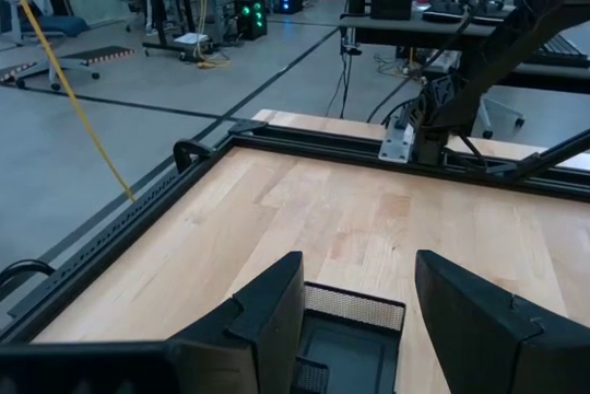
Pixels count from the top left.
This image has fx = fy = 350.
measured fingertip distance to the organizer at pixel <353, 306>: 27 centimetres
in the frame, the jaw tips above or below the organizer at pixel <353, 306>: above
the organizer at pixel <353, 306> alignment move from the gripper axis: 2 centimetres to the right, then 17 centimetres down
